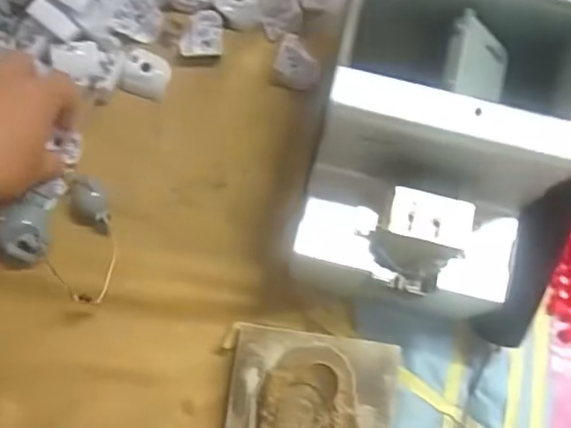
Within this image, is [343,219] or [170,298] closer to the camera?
[343,219]

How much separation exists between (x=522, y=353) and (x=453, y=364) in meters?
0.050

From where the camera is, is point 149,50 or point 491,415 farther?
point 149,50

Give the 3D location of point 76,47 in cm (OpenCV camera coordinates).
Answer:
(-14.6, -11.2, 44.0)

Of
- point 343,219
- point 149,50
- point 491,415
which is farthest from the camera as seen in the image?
point 149,50

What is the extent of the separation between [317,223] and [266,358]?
3.69 inches

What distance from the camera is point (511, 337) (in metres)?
0.371

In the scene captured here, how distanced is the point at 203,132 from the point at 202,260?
0.312ft

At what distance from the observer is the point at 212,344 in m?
0.391

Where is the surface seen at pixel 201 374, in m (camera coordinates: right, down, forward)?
(-0.056, 0.107, 0.384)

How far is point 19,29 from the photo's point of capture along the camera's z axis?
45.6 cm

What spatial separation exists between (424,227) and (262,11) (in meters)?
0.239

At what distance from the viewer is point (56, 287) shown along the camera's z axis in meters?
0.382

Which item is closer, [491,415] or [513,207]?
[513,207]

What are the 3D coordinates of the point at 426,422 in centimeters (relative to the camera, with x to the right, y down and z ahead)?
(9.4, 13.8, 37.9)

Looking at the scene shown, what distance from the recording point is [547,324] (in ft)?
1.349

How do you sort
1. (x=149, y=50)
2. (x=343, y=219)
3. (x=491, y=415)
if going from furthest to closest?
1. (x=149, y=50)
2. (x=491, y=415)
3. (x=343, y=219)

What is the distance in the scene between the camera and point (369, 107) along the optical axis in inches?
11.81

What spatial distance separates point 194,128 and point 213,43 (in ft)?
0.219

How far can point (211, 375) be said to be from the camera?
1.260ft

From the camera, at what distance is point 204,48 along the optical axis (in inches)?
18.21

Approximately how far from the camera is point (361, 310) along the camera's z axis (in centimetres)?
39.5

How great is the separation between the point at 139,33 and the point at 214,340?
0.237 meters
